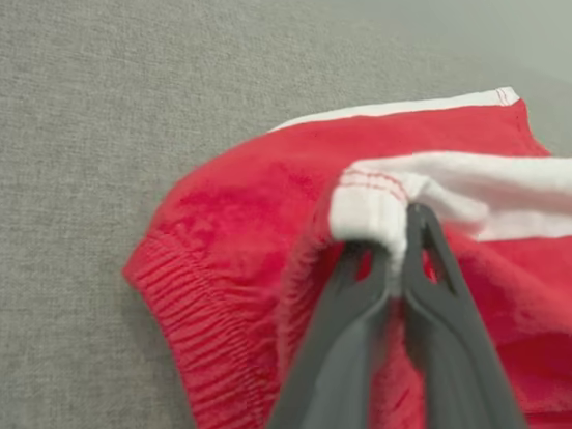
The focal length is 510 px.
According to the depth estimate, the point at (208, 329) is 16 cm from the camera.
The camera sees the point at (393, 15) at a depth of 74 cm.
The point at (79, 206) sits 18 cm from the camera.
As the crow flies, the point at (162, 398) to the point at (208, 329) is 2 cm.
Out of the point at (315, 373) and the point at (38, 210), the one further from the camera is the point at (38, 210).
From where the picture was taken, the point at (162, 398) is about 16 cm away.
